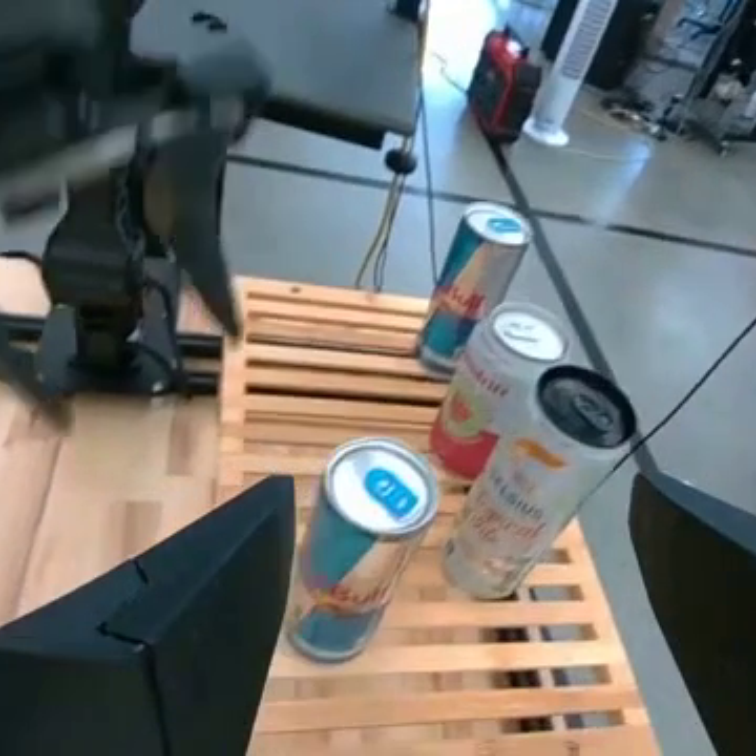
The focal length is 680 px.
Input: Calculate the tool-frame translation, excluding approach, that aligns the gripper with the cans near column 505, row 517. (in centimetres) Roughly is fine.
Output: right: 4 centimeters, down: 14 centimeters
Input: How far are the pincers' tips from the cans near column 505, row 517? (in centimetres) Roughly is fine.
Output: 27 centimeters
